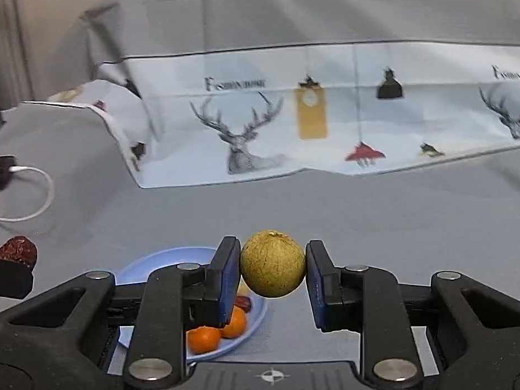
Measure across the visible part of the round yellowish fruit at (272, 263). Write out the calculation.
Physical span ≈ 2.1 cm
Endpoints: (272, 230), (272, 298)
Apparent span = 298 - 230 = 68 px
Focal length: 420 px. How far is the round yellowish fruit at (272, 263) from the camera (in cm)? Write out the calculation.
Distance from the camera = focal length · physical span / apparent span = 420 · 2.1 / 68 = 13.0 cm
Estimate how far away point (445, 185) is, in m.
0.68
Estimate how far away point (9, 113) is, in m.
0.88
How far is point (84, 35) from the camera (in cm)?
86.7
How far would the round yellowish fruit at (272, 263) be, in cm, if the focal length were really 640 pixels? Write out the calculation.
Distance from the camera = focal length · physical span / apparent span = 640 · 2.1 / 68 = 19.8 cm
